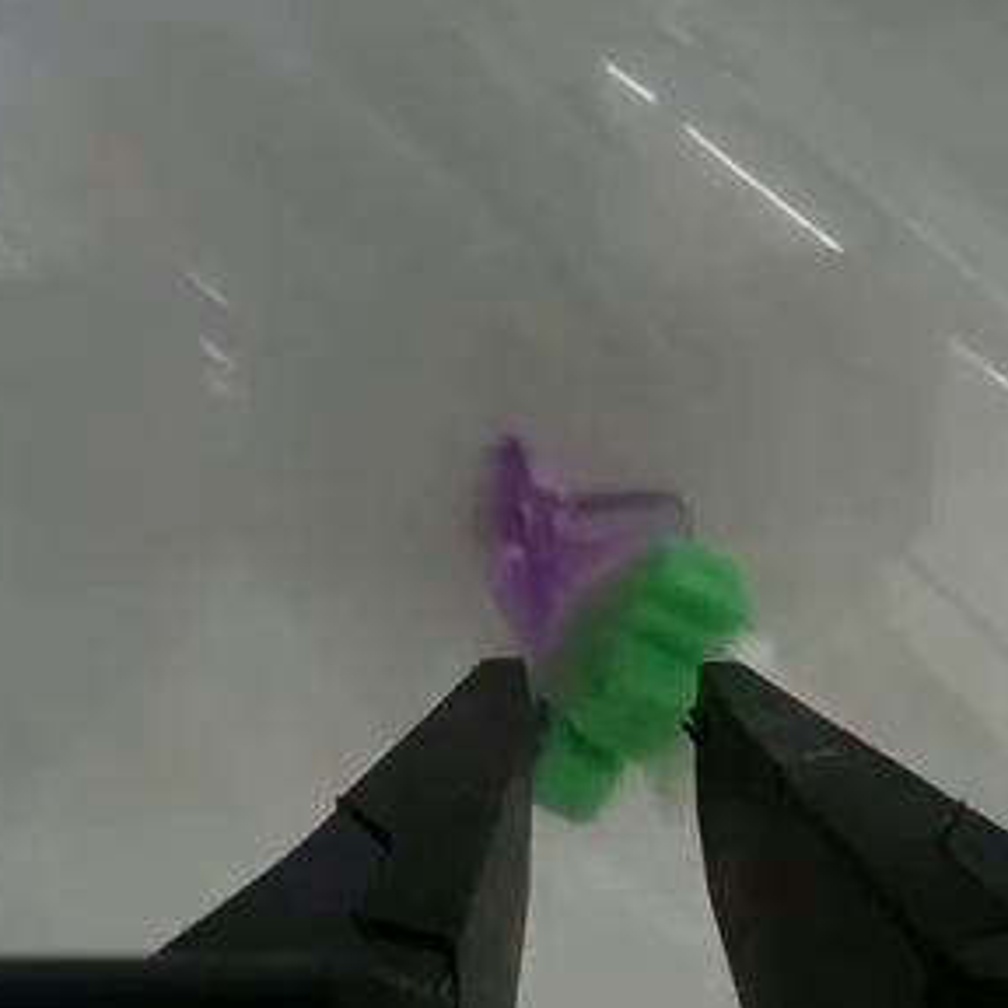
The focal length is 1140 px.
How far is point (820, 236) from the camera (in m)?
0.12
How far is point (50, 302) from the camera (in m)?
0.11
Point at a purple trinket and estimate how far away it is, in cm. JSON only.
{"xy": [537, 523], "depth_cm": 12.5}
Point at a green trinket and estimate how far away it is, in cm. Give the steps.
Location: (621, 687)
Endpoints: (544, 804), (703, 548)
Size in pixels = √((703 − 544)² + (804 − 548)²) = 301 px
Actual size ≈ 3.3 cm
Depth = focal length × actual size / size in pixels = 1140 × 3.3 / 301 = 12.5 cm
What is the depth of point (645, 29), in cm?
11.0
